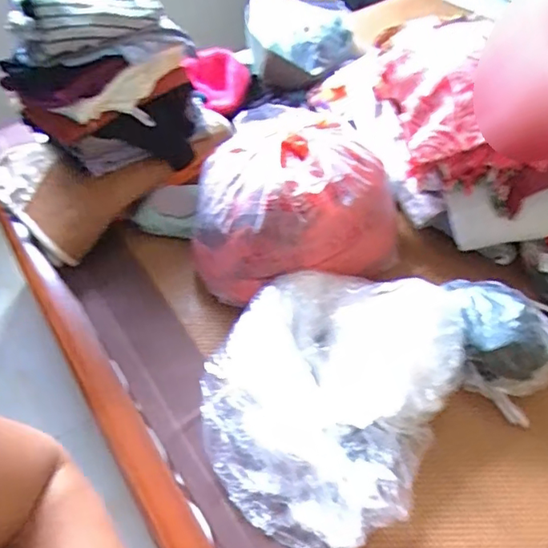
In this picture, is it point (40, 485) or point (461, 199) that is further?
point (461, 199)

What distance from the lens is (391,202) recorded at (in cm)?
109.9

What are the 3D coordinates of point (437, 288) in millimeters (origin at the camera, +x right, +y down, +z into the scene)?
(288, 26, 947)

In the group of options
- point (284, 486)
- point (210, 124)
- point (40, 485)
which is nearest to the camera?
point (40, 485)

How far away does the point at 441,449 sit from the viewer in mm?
863

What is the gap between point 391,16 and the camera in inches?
68.89

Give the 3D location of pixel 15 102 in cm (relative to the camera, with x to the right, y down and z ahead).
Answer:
(-54.9, -36.6, 119.5)

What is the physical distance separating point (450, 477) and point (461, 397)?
0.129 meters

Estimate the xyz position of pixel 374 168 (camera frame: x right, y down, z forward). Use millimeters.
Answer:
(192, -201, 1035)

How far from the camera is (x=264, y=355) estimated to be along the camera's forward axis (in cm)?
89.2

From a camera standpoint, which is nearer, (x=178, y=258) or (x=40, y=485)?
(x=40, y=485)

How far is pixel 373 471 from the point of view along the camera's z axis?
0.820 meters

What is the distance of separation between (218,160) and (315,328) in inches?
15.04

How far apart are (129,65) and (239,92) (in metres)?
0.405

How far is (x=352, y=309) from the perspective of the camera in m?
0.935

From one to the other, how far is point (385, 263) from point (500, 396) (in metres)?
0.347

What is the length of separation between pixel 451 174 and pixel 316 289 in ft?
1.136

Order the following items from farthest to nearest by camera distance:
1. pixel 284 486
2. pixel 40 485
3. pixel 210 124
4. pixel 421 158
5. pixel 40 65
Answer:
pixel 210 124, pixel 40 65, pixel 421 158, pixel 284 486, pixel 40 485

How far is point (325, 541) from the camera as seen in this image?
0.768m

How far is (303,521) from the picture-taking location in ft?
2.618

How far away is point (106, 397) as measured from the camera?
1.021m

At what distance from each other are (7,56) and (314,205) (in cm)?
71.8

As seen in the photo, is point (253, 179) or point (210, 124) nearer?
point (253, 179)
